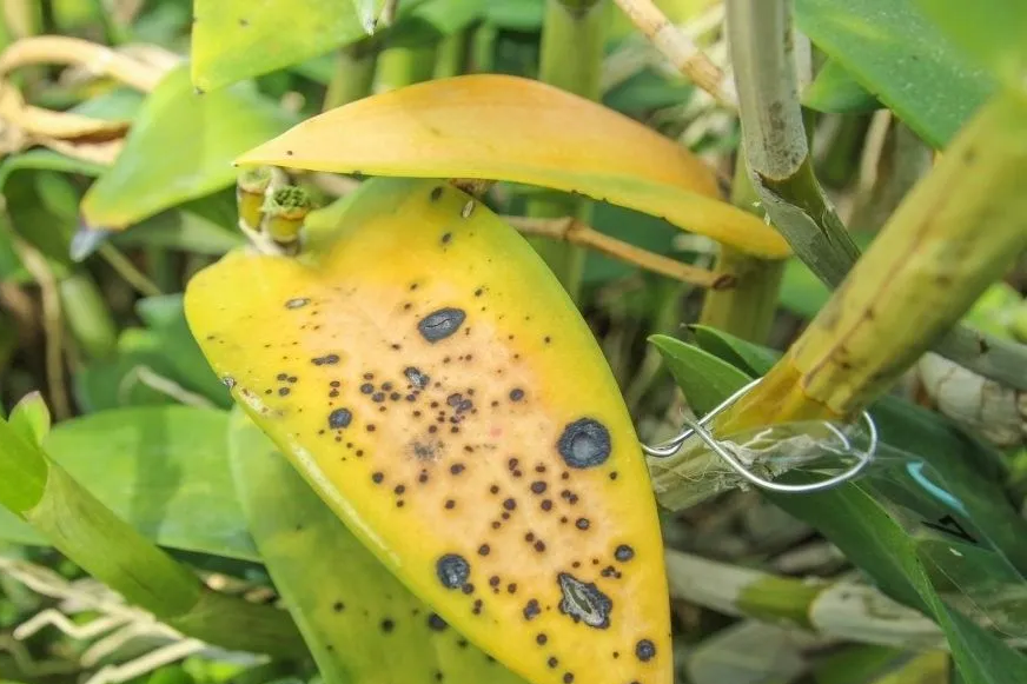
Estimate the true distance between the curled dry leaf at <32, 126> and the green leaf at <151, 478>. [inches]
Just about 3.6 inches.
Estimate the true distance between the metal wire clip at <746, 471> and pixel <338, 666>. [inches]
Just about 3.4 inches.
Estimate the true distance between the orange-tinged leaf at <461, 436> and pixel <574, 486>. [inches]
Just about 0.8 inches.
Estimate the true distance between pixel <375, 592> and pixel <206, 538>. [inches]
Just about 1.5 inches.
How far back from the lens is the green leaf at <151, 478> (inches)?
Estimated at 12.4 inches.
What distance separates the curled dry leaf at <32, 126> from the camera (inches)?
Maybe 13.7 inches.
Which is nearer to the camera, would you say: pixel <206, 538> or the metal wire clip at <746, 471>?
That would be the metal wire clip at <746, 471>.
